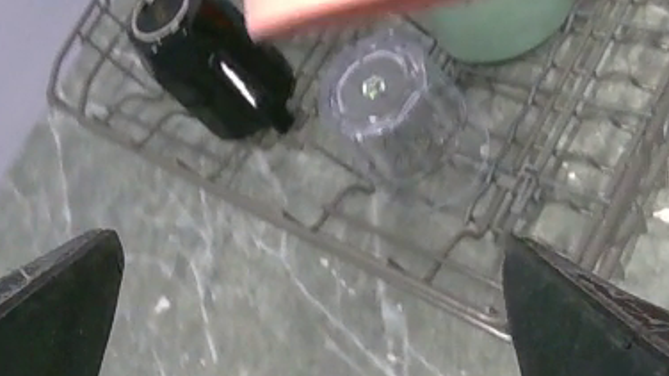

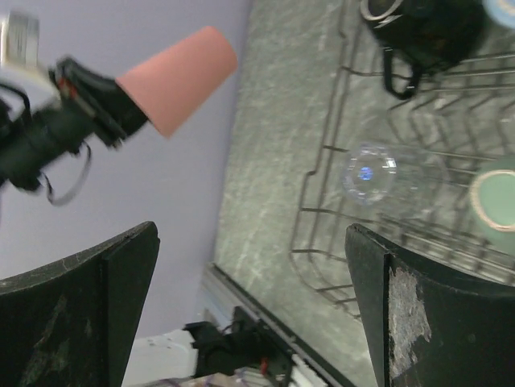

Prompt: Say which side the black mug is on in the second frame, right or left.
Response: right

